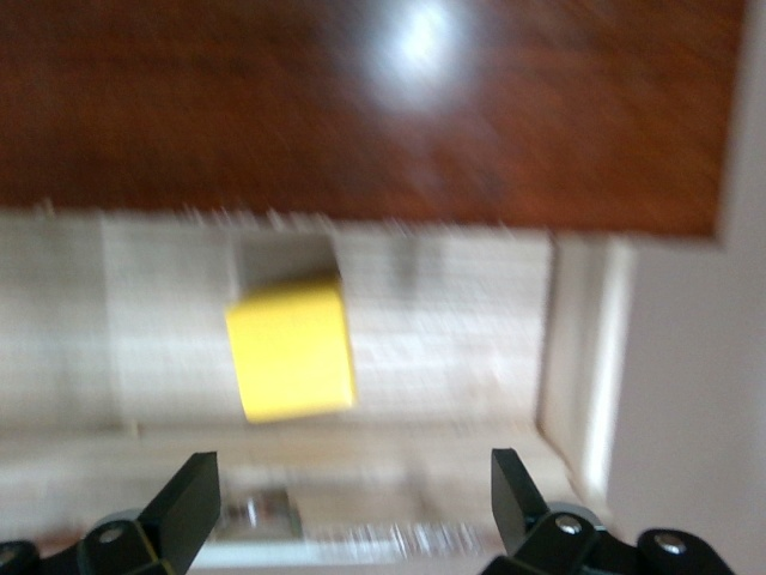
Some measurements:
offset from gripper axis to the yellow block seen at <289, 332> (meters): 0.033 left, 0.035 up
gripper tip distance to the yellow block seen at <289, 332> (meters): 0.070
